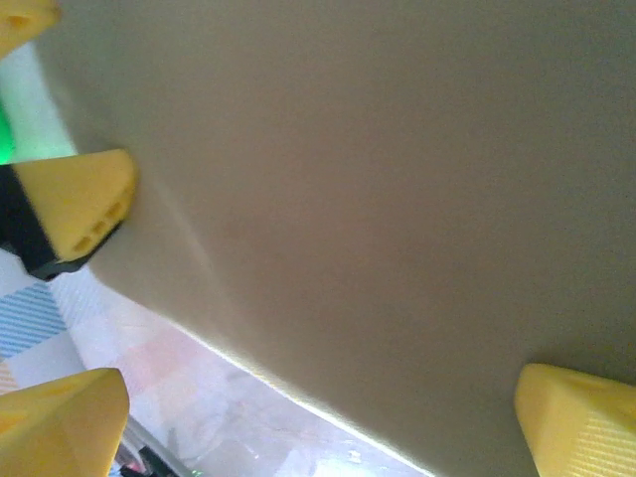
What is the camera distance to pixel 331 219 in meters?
0.125

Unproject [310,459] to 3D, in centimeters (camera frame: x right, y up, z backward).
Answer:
(-0.1, -11.2, -19.8)

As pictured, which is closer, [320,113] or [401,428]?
[320,113]

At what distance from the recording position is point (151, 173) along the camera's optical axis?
194mm

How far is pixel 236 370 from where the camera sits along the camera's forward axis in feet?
0.716

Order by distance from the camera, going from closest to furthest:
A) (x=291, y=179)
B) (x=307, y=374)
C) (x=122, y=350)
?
(x=291, y=179) → (x=307, y=374) → (x=122, y=350)

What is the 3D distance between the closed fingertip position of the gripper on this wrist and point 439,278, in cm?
4.3

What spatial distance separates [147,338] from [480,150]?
0.295 meters

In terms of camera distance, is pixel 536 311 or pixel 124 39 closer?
pixel 536 311

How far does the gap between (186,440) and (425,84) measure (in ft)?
1.197

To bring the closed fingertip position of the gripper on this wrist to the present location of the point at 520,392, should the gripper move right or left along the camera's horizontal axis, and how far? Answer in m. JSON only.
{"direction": "right", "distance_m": 0.048}

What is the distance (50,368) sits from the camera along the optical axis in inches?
23.52

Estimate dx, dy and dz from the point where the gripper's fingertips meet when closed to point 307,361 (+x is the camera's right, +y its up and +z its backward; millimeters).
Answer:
(-4, -15, -67)

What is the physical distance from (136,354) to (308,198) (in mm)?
296

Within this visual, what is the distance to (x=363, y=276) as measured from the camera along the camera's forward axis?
124 mm

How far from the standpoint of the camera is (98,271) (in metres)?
0.291

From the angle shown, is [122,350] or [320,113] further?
[122,350]

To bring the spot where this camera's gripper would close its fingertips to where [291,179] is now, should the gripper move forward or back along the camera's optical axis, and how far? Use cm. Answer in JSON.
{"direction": "forward", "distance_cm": 3.8}

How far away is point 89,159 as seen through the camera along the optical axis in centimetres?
20.0

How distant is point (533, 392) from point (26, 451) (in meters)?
0.099

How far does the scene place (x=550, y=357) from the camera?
0.093 m

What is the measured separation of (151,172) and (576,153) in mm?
178

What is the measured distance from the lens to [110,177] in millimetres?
200

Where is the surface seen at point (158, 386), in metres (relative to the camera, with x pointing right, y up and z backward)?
(-0.136, -0.128, -0.340)

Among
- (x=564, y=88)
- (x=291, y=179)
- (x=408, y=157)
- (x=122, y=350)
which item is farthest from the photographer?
(x=122, y=350)

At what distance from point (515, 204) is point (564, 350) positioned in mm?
37

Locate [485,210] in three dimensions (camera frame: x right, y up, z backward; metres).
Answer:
(0.040, 0.007, -0.091)
